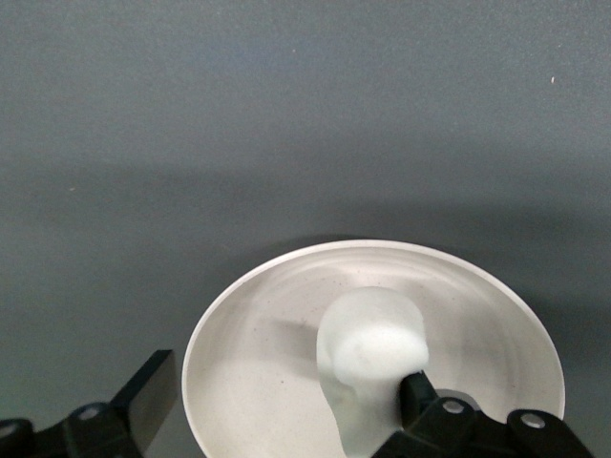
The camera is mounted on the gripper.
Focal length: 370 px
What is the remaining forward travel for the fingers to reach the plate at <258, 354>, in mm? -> 56 millimetres
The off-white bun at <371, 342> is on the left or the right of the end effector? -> Right
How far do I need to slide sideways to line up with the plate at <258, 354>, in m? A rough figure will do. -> Left: 0.02 metres
